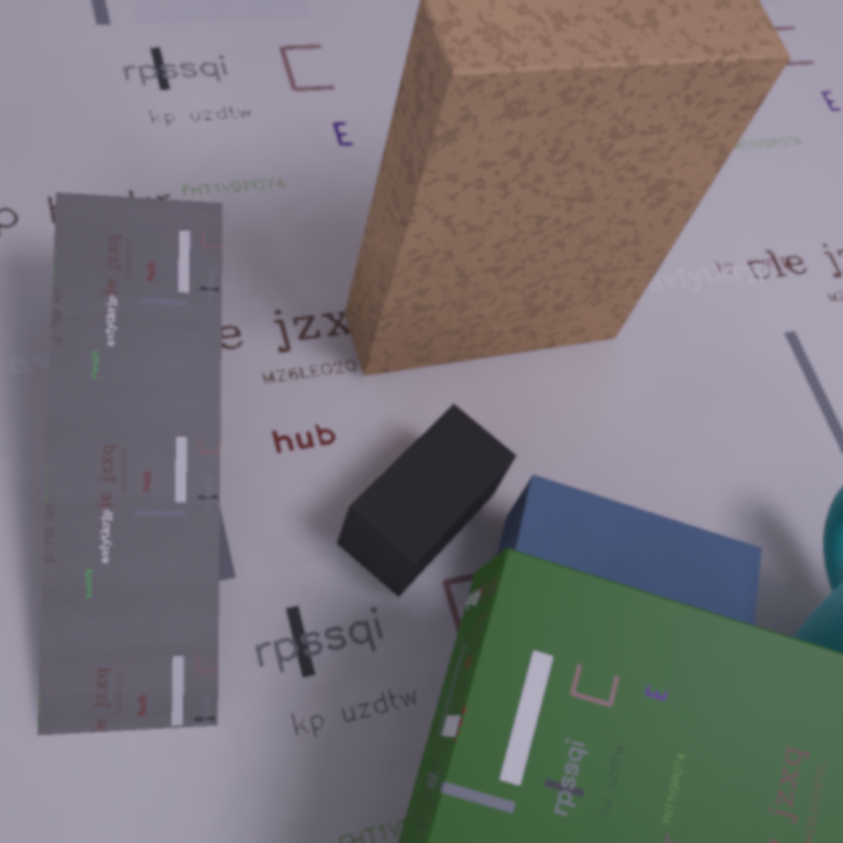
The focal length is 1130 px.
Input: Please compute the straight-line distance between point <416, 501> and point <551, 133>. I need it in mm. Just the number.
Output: 109
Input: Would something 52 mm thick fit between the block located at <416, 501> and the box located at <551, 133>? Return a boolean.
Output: False
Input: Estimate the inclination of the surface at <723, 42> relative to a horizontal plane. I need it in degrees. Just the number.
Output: 0
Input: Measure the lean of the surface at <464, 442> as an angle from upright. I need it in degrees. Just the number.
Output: 90
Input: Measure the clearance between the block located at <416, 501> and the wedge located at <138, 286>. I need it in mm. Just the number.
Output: 35
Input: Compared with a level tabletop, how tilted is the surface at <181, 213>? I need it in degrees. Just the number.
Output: 19
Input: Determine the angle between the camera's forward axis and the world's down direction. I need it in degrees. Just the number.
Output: 31
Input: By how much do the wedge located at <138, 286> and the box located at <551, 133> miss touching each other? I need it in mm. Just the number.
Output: 42
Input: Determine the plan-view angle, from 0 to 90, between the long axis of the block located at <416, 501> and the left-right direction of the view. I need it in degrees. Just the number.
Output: 50
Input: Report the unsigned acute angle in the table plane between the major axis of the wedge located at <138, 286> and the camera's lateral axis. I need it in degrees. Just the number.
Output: 85
